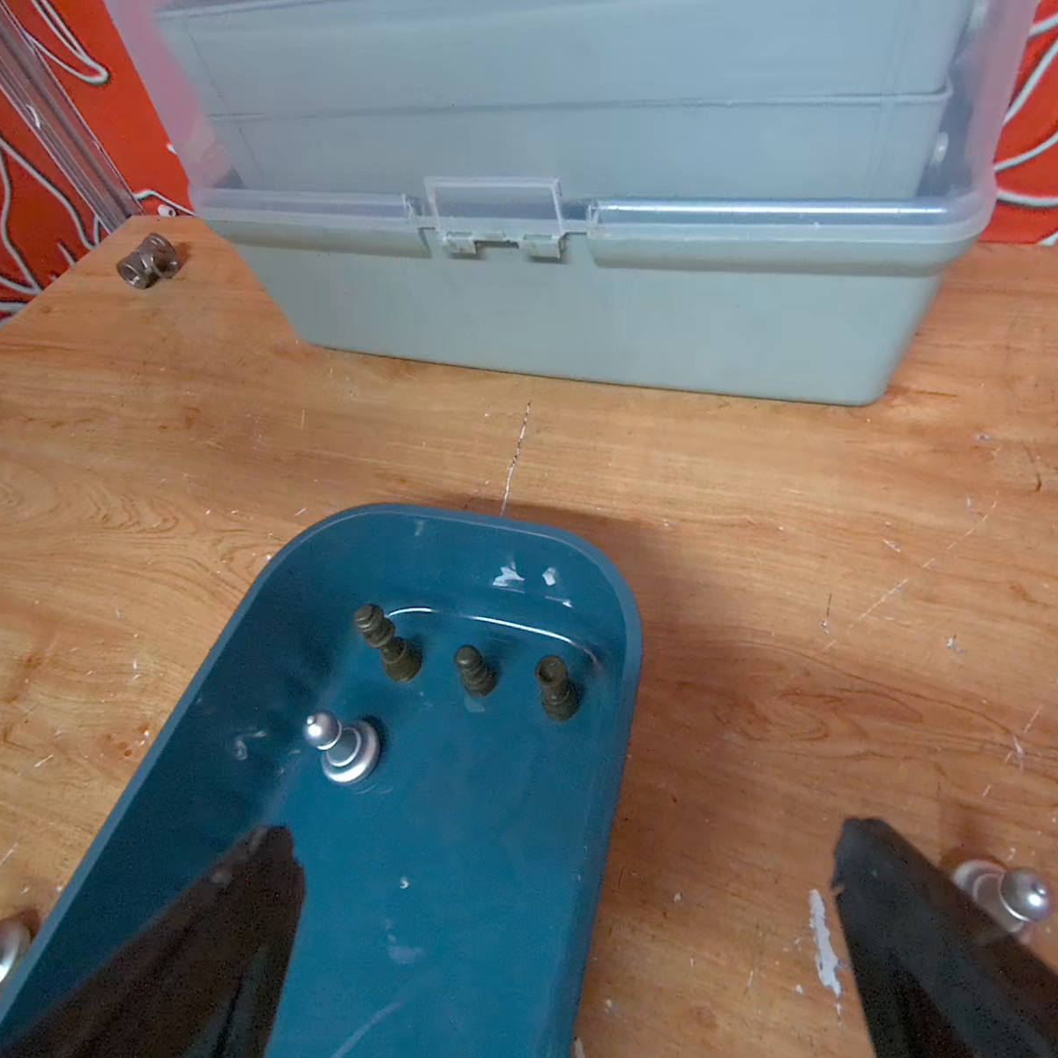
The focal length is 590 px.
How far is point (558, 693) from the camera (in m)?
0.247
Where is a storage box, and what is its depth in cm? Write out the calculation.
Location: (645, 192)
Endpoints: (193, 201), (993, 201)
Size in the image = 993 − 193 = 800 px
True size ≈ 41.4 cm
Distance from the camera = focal length × true size / size in the image = 590 × 41.4 / 800 = 30.5 cm
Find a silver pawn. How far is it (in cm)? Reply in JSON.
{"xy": [346, 743], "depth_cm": 25.4}
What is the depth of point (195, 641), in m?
0.321
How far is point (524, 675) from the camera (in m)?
0.275
